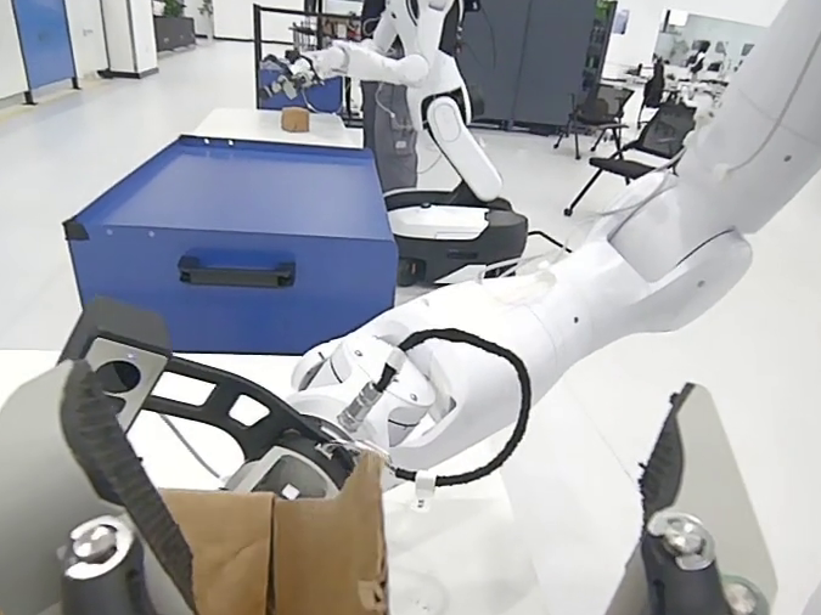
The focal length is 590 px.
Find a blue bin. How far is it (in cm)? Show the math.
Location: (260, 247)
Endpoints: (68, 241), (395, 249)
Size in the image = √((395 - 68)² + (249 - 241)²) = 327 px
True size ≈ 40.2 cm
Depth = focal length · true size / size in the image = 590 · 40.2 / 327 = 72.5 cm
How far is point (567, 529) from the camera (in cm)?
150.0
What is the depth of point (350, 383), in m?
0.34
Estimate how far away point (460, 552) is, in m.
0.48
